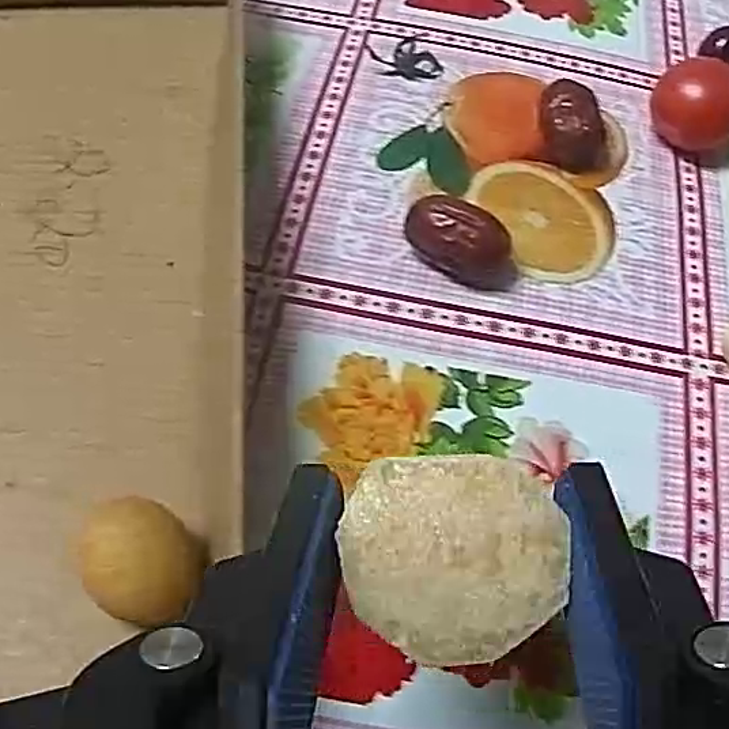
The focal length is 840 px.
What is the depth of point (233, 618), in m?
0.084
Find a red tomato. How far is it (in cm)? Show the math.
Location: (702, 94)
Endpoints: (699, 57), (699, 153)
Size in the image = 153 - 57 = 96 px
Physical size ≈ 3.3 cm
Depth = focal length * physical size / size in the image = 840 * 3.3 / 96 = 28.9 cm
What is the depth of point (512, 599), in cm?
9.9
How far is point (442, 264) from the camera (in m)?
0.231
